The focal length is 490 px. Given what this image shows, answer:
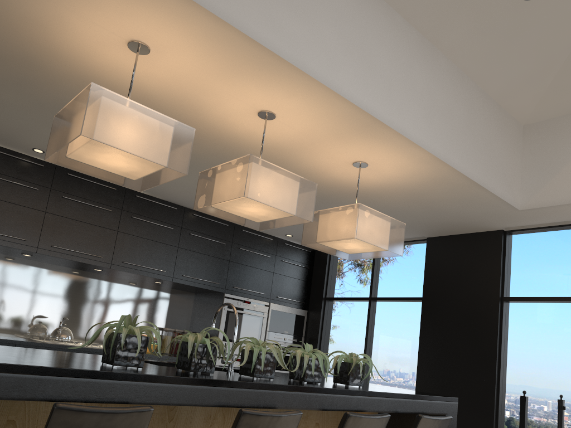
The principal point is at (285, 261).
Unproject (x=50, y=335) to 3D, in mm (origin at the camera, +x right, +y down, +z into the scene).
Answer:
(-2338, 743, 4897)

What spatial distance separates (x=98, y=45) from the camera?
106 inches

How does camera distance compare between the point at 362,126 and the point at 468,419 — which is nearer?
the point at 362,126

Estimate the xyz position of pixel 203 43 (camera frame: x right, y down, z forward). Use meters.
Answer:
(-0.43, -1.13, 2.56)

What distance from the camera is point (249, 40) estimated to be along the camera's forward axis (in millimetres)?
2484

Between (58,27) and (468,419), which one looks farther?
(468,419)

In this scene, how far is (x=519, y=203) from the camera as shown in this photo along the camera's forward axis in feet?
14.5

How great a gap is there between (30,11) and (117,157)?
2.81ft

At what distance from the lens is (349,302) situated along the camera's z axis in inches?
255

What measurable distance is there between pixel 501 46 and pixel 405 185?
1.23 metres

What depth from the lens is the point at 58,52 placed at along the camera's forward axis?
9.24 ft

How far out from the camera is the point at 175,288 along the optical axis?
246 inches

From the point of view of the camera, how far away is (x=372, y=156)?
3666 mm

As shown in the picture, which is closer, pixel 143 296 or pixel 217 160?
pixel 217 160

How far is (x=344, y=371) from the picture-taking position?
317cm

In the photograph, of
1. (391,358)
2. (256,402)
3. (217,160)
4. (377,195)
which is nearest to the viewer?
(256,402)

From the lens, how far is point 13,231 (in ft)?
14.7

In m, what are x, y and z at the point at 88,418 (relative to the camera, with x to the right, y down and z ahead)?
(-0.68, 0.55, 1.71)

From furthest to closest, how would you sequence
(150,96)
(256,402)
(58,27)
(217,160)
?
1. (217,160)
2. (150,96)
3. (58,27)
4. (256,402)

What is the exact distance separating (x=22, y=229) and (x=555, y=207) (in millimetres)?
4755

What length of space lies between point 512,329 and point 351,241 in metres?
2.32

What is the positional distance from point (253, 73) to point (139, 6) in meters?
0.69

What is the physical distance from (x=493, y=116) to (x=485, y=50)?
65 cm
